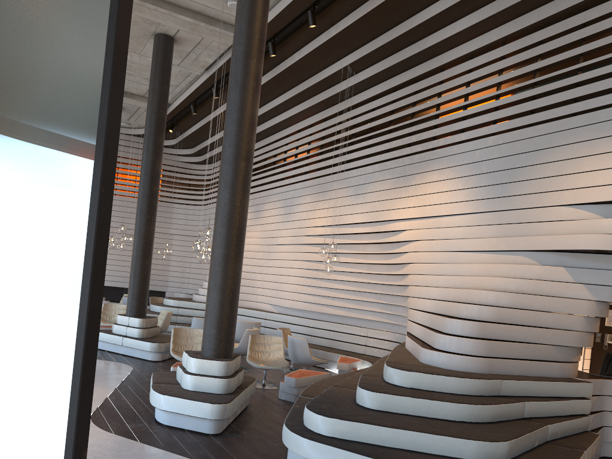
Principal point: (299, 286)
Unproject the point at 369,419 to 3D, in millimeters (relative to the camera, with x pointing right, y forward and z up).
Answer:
(597, 4508, -1141)

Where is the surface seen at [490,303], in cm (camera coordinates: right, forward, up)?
(223, 616, -20)

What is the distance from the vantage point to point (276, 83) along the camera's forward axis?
11.1 metres

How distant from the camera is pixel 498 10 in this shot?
6802 millimetres

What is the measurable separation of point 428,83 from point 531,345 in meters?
4.81

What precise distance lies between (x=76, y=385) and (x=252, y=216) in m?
13.0

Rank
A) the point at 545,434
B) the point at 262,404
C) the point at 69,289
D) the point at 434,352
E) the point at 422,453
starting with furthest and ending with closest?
the point at 262,404 → the point at 434,352 → the point at 545,434 → the point at 422,453 → the point at 69,289

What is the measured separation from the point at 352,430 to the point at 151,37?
8779 mm

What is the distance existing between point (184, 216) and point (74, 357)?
1722 centimetres

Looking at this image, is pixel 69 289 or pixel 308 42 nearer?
pixel 69 289

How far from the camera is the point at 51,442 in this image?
1347 millimetres

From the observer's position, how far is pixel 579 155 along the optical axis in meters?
6.04

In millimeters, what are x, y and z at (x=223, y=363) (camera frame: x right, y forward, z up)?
(-839, 5812, -851)

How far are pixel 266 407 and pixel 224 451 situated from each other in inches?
75.9

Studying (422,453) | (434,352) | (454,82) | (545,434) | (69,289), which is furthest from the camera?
(454,82)

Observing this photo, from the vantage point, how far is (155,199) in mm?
9912

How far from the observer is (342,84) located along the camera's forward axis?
10.1 m

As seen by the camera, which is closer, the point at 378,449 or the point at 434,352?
the point at 378,449

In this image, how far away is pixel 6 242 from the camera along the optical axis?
4.54 feet

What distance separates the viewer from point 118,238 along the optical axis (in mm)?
17620

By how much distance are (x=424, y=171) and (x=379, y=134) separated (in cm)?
169

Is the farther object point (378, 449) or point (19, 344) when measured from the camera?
point (378, 449)

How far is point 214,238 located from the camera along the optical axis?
604 centimetres
